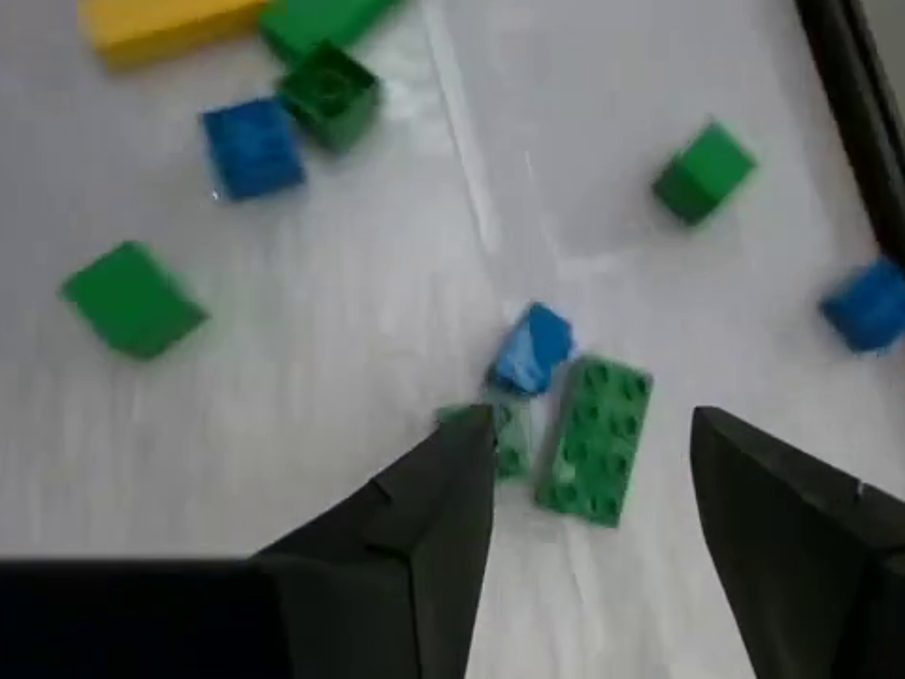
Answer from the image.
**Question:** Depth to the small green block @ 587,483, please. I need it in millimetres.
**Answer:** Approximately 244 millimetres.

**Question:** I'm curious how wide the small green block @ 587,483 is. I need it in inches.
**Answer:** Approximately 1.3 inches.

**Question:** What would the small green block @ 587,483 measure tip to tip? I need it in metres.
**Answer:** Approximately 0.062 metres.

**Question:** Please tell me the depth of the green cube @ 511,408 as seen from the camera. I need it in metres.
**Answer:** Approximately 0.251 metres.

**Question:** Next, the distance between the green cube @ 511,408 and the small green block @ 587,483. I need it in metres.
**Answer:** Approximately 0.042 metres.

